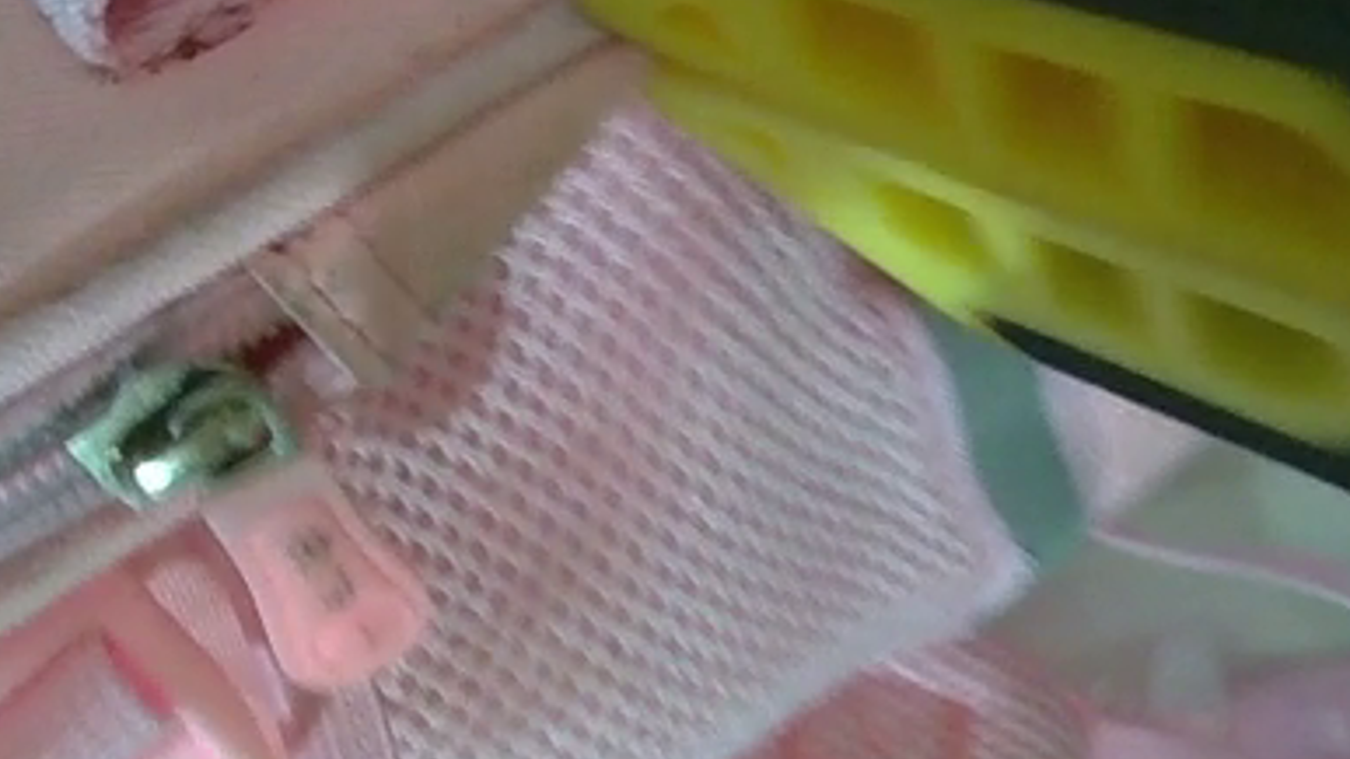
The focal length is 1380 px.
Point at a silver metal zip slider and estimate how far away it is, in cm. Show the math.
Position in the image: (183, 438)
Opposite edges: (79, 462), (266, 394)
Size in pixels = √((266 − 79)² + (462 − 394)²) = 199 px
Physical size ≈ 1.5 cm
Distance from the camera = focal length × physical size ÷ size in pixels = 1380 × 1.5 ÷ 199 = 10.4 cm
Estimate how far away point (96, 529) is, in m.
0.113
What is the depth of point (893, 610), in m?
0.154
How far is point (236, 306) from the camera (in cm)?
10.9
